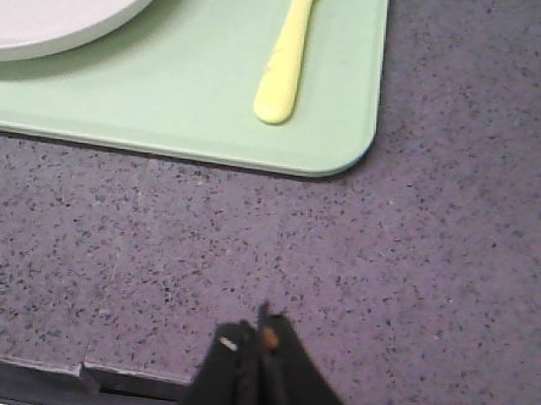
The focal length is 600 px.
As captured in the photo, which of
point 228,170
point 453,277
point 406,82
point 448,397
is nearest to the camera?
point 448,397

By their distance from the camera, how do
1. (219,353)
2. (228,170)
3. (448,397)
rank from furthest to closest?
(228,170) → (448,397) → (219,353)

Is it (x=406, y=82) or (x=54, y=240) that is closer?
(x=54, y=240)

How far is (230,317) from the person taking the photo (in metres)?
0.287

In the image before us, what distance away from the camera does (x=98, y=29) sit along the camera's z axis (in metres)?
0.351

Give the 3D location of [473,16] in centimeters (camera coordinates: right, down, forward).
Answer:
(13.0, -11.9, 39.5)

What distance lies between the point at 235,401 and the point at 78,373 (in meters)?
0.212

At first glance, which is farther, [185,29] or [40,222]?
[185,29]

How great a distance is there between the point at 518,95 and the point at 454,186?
7.8 centimetres

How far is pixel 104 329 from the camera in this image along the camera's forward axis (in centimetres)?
28.2

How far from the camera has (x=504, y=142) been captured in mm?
345

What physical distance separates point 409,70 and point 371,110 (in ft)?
0.155

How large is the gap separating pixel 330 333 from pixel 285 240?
5.3 centimetres

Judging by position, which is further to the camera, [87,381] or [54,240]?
[54,240]

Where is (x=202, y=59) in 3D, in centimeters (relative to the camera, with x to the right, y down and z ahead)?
(-4.2, -8.9, 37.0)

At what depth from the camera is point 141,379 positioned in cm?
27.5

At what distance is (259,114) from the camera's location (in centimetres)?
34.5

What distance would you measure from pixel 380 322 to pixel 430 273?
0.037m

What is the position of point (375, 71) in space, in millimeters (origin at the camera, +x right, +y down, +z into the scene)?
(62, -78, 360)

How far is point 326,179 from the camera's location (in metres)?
0.328

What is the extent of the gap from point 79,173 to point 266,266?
0.116m

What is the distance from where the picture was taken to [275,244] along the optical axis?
0.308 meters

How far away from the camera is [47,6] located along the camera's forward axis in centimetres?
38.6
